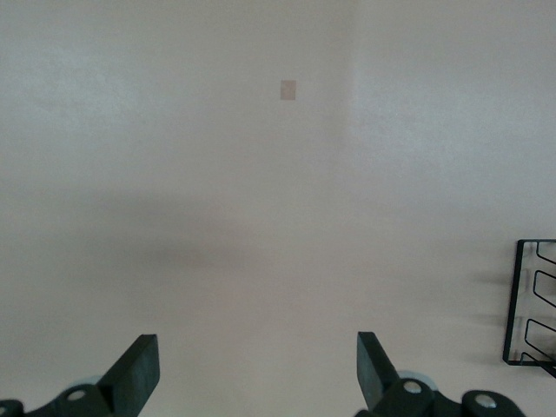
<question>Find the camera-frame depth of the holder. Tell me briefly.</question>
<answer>Somewhere near 58.3 cm.</answer>
